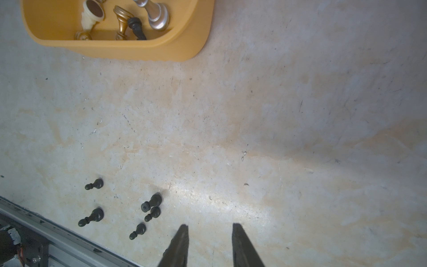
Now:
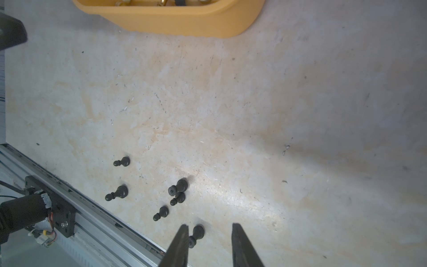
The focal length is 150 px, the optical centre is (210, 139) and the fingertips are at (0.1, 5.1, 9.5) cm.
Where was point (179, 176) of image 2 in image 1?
[153, 192]
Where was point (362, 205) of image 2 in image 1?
[310, 196]
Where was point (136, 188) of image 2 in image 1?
[112, 209]
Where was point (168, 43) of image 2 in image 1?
[131, 67]
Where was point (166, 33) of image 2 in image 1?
[128, 59]
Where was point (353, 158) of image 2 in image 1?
[298, 157]
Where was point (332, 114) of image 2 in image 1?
[276, 121]
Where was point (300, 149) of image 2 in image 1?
[255, 153]
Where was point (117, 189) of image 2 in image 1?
[92, 213]
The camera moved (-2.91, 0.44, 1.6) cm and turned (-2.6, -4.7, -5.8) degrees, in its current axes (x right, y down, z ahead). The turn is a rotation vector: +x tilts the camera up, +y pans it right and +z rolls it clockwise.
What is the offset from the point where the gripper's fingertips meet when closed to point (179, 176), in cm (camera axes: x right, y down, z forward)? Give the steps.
Same point in image 1: (153, 192)
Lens distortion: small
Corrected for the turn = (153, 192) rotated by (2.6, 4.7, 5.8) degrees = (163, 178)
Shift in x = 163 − 179 = -16 px
Pixels from centre = 163 − 210 = -47 px
Depth = (focal length × move right − pixels from centre × move ahead) / shift = (150 × (-2.91) − (-47) × 1.6) / (-16) = (-436.5 − (-75.2)) / (-16) = -361.3 / (-16) = 22.6 cm
Right of the camera ≈ -4.7 cm
Down from the camera ≈ 5.2 cm
Offset = (right, down, depth) − fingertips = (-4.7, 5.2, 22.6) − (0.1, 5.1, 9.5) = (-4.8, 0.1, 13.1) cm
If I closed now, would that point be between the fingertips? no
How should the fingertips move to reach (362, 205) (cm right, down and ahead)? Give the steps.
Same point in image 1: (310, 196)
Lens distortion: small
Corrected for the turn = (310, 196) rotated by (2.6, 4.7, 5.8) degrees = (320, 202)
Shift in x = 320 − 362 = -42 px
Pixels from centre = 320 − 210 = 110 px
Depth = (focal length × move right − pixels from centre × move ahead) / shift = (150 × (-2.91) − 110 × 1.6) / (-42) = (-436.5 − 176) / (-42) = -612.5 / (-42) = 14.6 cm
Right of the camera ≈ 14.9 cm
Down from the camera ≈ 6.0 cm
Offset = (right, down, depth) − fingertips = (14.9, 6.0, 14.6) − (0.1, 5.1, 9.5) = (14.8, 0.9, 5.1) cm
If I closed now, would that point be between the fingertips? no
